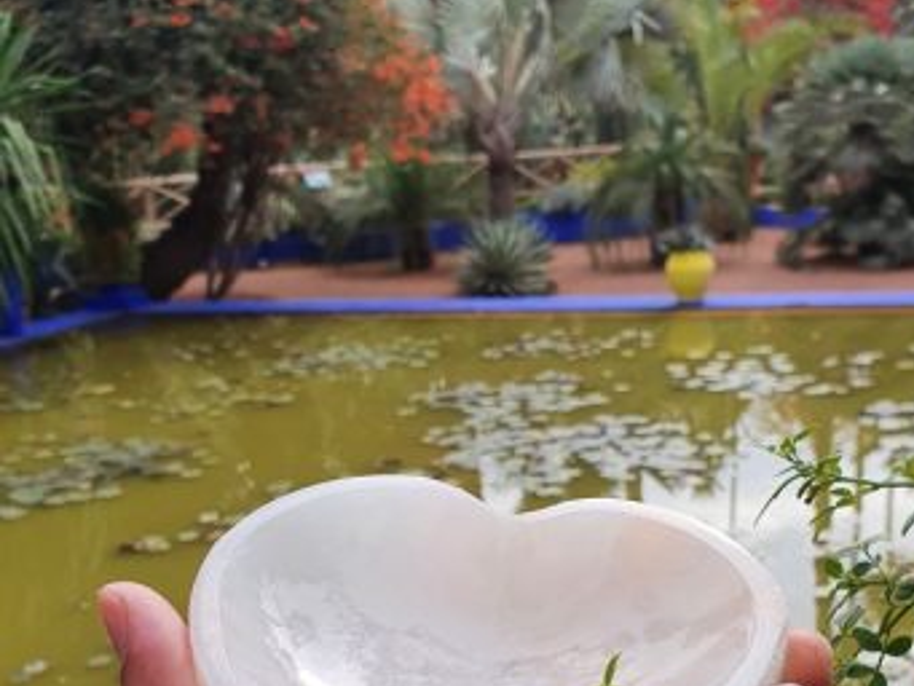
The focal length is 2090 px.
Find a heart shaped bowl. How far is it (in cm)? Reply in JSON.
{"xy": [465, 665], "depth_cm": 39.2}
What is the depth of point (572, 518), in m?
0.39
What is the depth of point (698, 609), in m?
0.36
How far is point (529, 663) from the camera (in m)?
0.39
